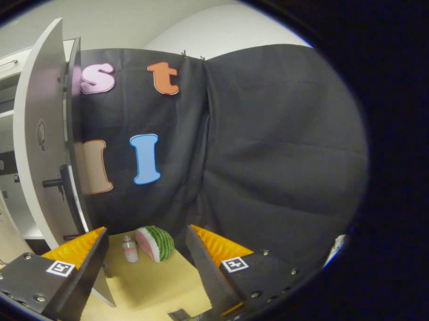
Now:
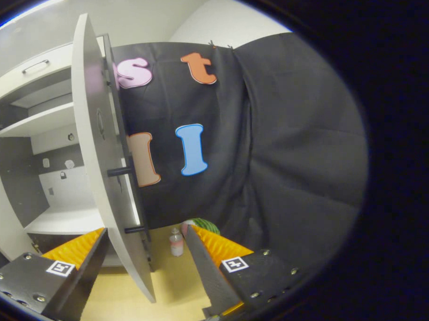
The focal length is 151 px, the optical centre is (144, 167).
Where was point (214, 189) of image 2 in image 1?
[166, 198]
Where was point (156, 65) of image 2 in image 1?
[121, 72]
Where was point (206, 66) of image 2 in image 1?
[171, 76]
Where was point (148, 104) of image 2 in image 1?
[106, 111]
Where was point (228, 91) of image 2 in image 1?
[188, 103]
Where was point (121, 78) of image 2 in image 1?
[84, 83]
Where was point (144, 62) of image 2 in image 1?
[110, 68]
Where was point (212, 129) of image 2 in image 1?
[167, 140]
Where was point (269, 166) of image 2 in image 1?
[224, 177]
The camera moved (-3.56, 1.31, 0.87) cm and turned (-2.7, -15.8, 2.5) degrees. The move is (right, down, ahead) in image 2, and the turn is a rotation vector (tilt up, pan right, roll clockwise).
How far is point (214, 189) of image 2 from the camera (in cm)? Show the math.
In image 1: (166, 198)
Lens distortion: too large to triangulate
Estimated depth ~ 88.7 cm
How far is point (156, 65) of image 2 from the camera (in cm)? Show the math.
In image 1: (121, 72)
Lens distortion: too large to triangulate
Estimated depth ~ 67.5 cm
